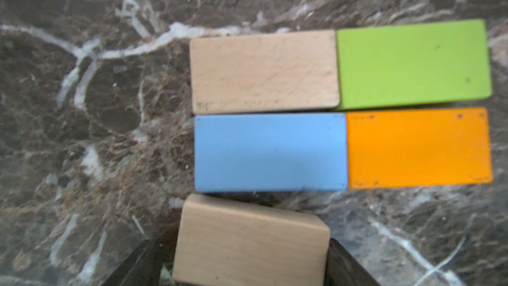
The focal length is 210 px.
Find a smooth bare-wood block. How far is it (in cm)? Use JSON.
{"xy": [252, 249], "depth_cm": 8.3}
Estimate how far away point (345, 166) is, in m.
0.09
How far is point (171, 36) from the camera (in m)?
0.10
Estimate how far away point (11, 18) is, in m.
0.10
